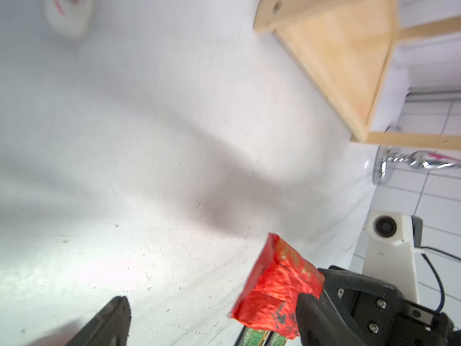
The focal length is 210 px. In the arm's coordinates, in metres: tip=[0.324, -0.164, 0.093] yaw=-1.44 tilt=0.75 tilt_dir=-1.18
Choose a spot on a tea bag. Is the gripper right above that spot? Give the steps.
Tea bag: pixel (279, 288)
Spot straight below the gripper: (138, 238)
Offset right in the picture ~ 0.055 m
Offset up in the picture ~ -0.020 m
Picture right, in the arm's axes = (cos(yaw), sin(yaw)) = (cos(-1.44), sin(-1.44)) = (0.130, -0.991)
Picture up, in the arm's axes = (-sin(yaw), cos(yaw)) = (0.991, 0.130)
Move = offset right * picture right + offset up * picture up = 0.055 * (0.130, -0.991) + (-0.020) * (0.991, 0.130) = (-0.013, -0.057) m
Goal = tip + move = (0.324, -0.164) + (-0.013, -0.057) = (0.311, -0.221) m
Length of the move = sqrt((-0.013)**2 + (-0.057)**2) = 0.058 m
Lined up (within 0.02 m)? 0.058 >= 0.02, so no
